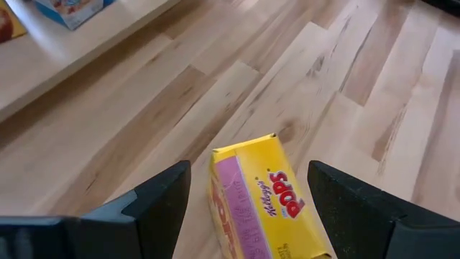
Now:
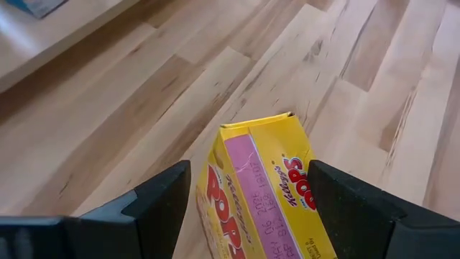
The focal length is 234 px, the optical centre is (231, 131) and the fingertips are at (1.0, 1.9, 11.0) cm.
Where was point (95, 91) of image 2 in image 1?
[117, 97]
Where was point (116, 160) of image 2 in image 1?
[137, 161]
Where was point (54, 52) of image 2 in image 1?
[82, 63]
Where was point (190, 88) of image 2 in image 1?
[203, 98]
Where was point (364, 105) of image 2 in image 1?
[360, 119]
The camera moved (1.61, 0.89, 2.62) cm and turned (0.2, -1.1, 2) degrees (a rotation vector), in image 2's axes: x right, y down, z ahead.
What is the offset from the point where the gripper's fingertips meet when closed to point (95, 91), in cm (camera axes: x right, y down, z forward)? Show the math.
Match in image 1: (117, 97)
Lens distortion: small
Without the rotation = (117, 97) rotated by (-0.2, 1.1, -2) degrees = (121, 102)
Parallax in x = 121 - 95 = 26 px
Pixels from centre = 121 - 231 = -110 px
Depth = (focal length * move right - pixels from centre * move ahead) / parallax = (234 * 1.61 - (-110) * 2.62) / 26 = (376.74 - (-288.2)) / 26 = 664.94 / 26 = 25.6 cm
Right of the camera ~ -15.1 cm
Down from the camera ~ -4.4 cm
Offset = (right, down, depth) - fingertips = (-15.1, -4.4, 25.6) - (1.0, 1.9, 11.0) = (-16.1, -6.3, 14.6) cm
Between the fingers? no
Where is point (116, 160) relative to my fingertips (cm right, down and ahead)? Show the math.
Match in image 1: (137, 161)
Lens distortion: small
Without the rotation = (137, 161) rotated by (-0.2, 1.1, -2) degrees = (143, 165)
Parallax in x = 143 - 116 = 27 px
Pixels from centre = 143 - 231 = -88 px
Depth = (focal length * move right - pixels from centre * move ahead) / parallax = (234 * 1.61 - (-88) * 2.62) / 27 = (376.74 - (-230.56)) / 27 = 607.3 / 27 = 22.5 cm
Right of the camera = (x - centre x) * depth / focal length = (116 - 231) * 22.5 / 234 = -11.1 cm
Down from the camera = (y - centre y) * depth / focal length = (160 - 131) * 22.5 / 234 = 2.8 cm
Offset = (right, down, depth) - fingertips = (-11.1, 2.8, 22.5) - (1.0, 1.9, 11.0) = (-12.1, 0.9, 11.5) cm
Between the fingers? no
